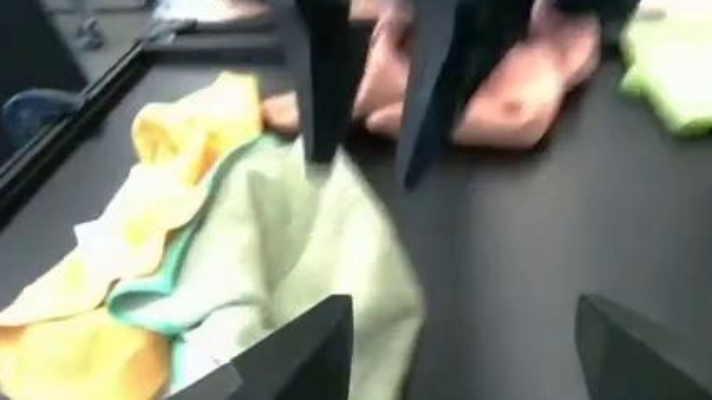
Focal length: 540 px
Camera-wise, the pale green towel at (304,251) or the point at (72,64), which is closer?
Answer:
The pale green towel at (304,251).
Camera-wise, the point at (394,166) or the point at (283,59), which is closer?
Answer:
The point at (394,166).
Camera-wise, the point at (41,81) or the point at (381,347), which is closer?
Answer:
The point at (381,347).
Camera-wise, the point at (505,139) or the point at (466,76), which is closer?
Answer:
The point at (466,76).
